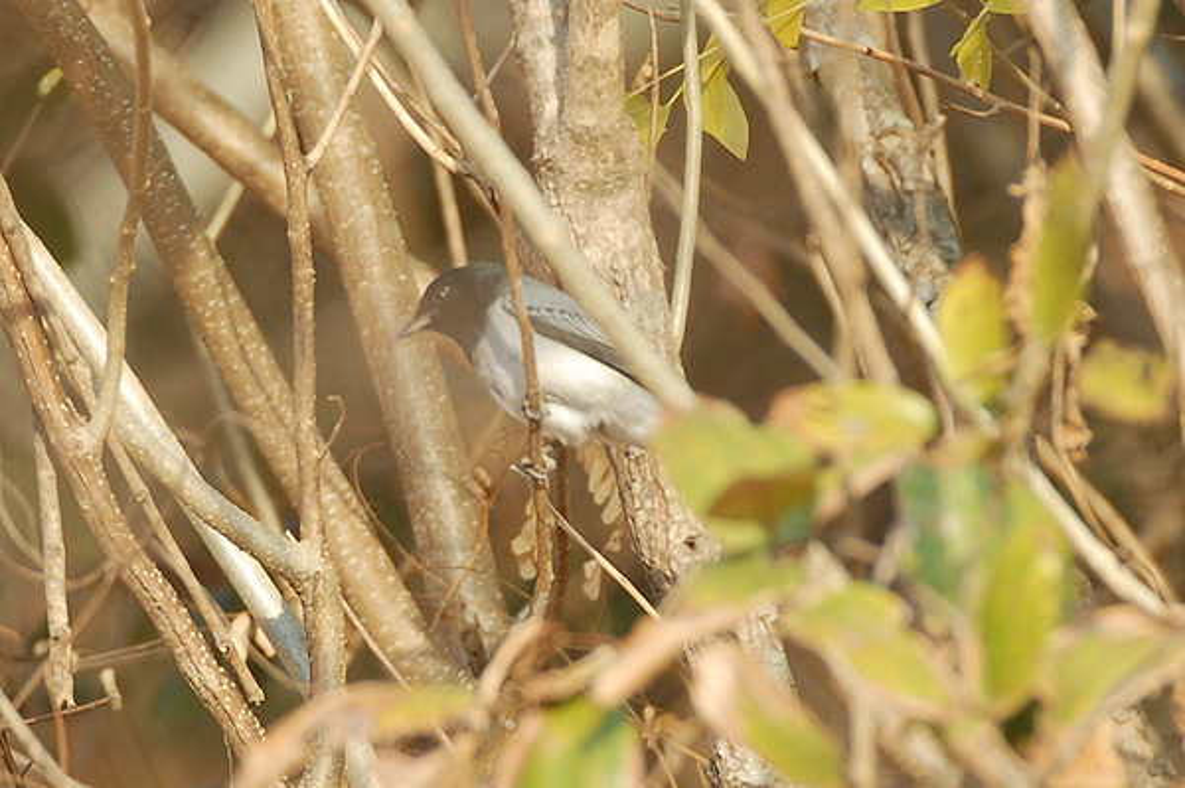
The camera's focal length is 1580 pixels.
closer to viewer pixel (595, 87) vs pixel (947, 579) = pixel (947, 579)
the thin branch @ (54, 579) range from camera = 0.711 m
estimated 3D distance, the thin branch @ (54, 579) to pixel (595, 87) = 0.336 m
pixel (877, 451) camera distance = 0.426 m
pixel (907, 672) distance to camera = 0.419 m
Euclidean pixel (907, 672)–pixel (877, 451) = 0.059 m
